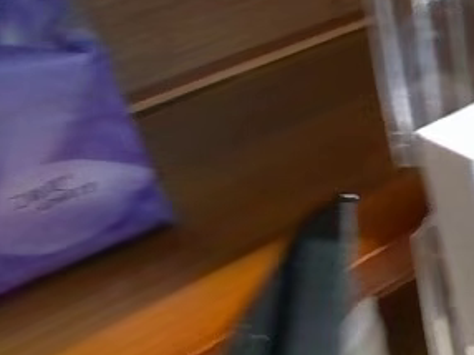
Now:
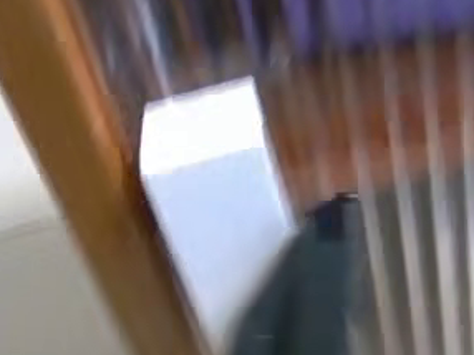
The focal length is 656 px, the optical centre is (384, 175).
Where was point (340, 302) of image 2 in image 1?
on the gripper
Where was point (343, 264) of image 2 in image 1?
on the gripper
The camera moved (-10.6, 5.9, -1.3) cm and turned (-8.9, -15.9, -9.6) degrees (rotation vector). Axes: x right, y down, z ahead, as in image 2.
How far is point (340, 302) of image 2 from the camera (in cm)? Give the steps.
Same point in image 1: it moves with the camera, so can't triangulate
Depth by eye ~ 8.3 cm
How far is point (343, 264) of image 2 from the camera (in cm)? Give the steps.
Same point in image 1: it moves with the camera, so can't triangulate
Depth by eye ~ 9.1 cm
